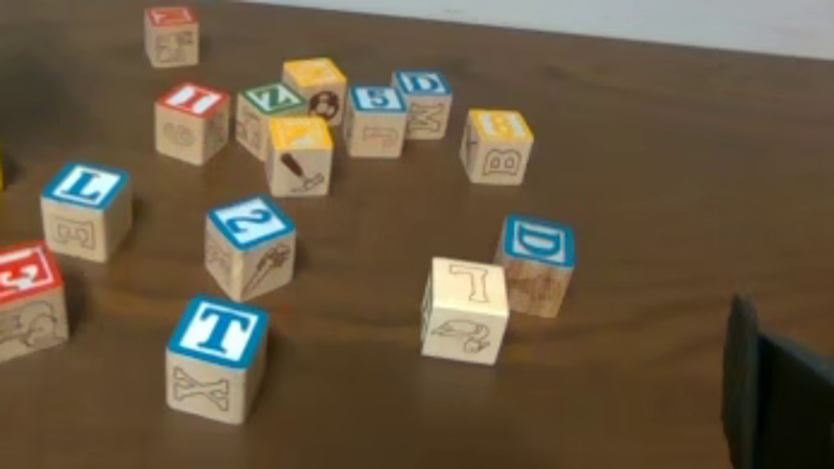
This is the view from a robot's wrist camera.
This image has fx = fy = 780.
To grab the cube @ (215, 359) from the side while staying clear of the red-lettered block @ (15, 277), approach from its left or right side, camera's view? right
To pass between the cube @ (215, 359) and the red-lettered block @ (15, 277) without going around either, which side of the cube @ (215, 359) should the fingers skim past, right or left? left
